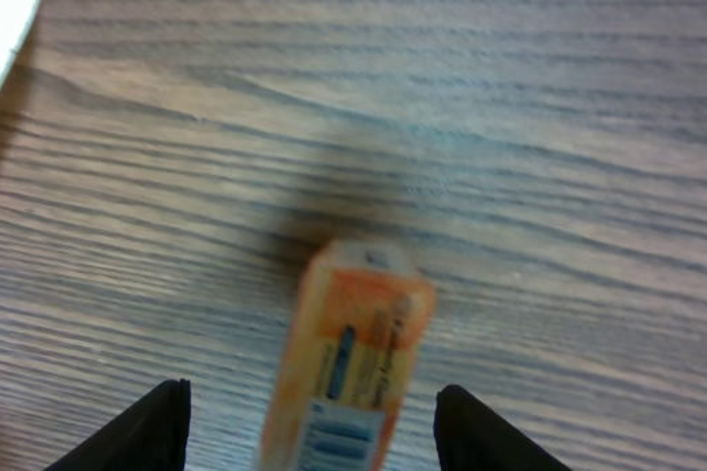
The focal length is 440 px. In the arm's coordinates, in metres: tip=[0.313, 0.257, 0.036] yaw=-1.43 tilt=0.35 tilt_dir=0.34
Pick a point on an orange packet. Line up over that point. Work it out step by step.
Orange packet: pixel (366, 295)
Where the gripper would land: (314, 406)
Offset right in the picture ≈ 0.011 m
Offset up in the picture ≈ 0.026 m
Picture right, in the arm's axes = (cos(yaw), sin(yaw)) = (cos(-1.43), sin(-1.43)) = (0.140, -0.990)
Picture up, in the arm's axes = (-sin(yaw), cos(yaw)) = (0.990, 0.140)
Move = offset right × picture right + offset up × picture up = 0.011 × (0.140, -0.990) + 0.026 × (0.990, 0.140) = (0.027, -0.007) m
Goal = tip + move = (0.313, 0.257) + (0.027, -0.007) = (0.340, 0.250) m
Length of the move = √(0.027² + (-0.007)²) = 0.028 m
Lined up to begin with (within 0.02 m)? 0.028 ≥ 0.02, so no
